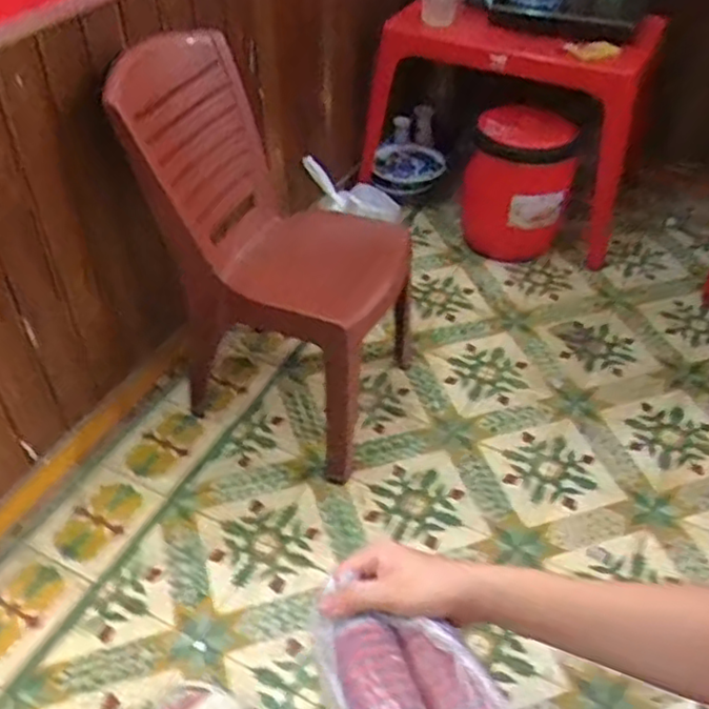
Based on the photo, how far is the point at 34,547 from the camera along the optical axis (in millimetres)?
1260

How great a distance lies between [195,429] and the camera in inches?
57.34

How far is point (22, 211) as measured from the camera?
1.081m

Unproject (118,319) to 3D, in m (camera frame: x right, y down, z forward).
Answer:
(-0.424, -0.063, 1.293)

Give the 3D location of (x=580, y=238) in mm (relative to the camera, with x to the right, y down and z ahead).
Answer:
(589, -303, 1879)

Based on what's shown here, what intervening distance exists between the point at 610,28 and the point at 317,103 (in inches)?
30.66

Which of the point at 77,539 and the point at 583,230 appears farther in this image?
the point at 583,230

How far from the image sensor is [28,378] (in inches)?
47.09

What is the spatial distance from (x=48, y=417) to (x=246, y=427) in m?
0.377

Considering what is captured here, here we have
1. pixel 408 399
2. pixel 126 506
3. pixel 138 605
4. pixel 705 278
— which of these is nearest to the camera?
pixel 138 605

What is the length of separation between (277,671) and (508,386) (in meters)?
0.751

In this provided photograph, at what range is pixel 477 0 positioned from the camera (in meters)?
1.751

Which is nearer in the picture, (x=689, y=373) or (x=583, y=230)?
(x=689, y=373)

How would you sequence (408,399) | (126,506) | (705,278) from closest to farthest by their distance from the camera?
1. (126,506)
2. (408,399)
3. (705,278)

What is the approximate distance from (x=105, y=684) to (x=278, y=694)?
0.267 m

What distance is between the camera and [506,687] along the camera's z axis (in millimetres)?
1095

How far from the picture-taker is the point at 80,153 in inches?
44.04

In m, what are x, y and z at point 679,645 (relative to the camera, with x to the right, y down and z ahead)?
(0.231, 0.207, 0.512)

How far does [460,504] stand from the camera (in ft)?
4.375

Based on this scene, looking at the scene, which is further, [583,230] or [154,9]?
[583,230]

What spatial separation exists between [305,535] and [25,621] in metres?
0.474

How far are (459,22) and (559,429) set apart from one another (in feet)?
3.288

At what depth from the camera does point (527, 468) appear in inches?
54.41
